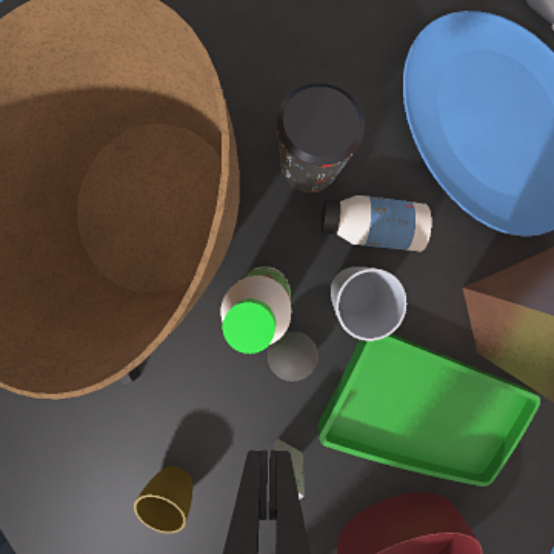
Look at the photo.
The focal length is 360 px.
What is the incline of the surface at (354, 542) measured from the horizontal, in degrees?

87°.

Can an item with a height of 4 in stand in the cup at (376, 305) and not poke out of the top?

No.

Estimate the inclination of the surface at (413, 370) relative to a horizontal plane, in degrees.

0°.

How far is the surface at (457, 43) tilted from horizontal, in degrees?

15°.

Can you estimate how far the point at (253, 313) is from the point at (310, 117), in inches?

5 in.

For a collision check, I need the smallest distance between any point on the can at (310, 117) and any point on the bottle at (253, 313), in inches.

3 in.

